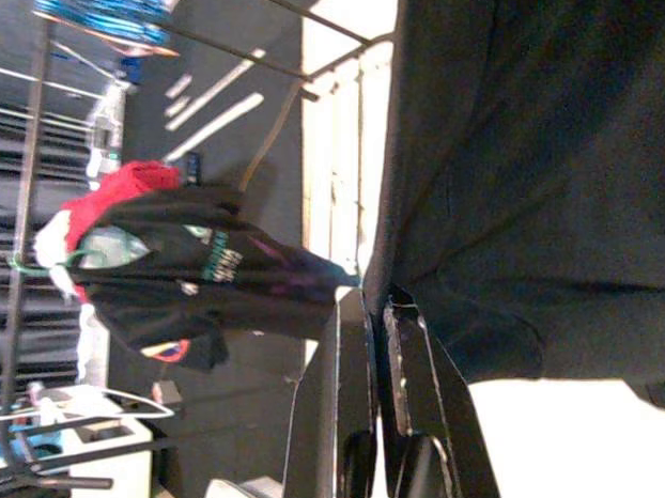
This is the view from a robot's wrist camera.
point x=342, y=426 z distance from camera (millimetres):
65
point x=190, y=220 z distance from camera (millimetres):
898
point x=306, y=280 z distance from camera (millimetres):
1028
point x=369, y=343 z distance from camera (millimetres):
81
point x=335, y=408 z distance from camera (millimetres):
68
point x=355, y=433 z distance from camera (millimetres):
65
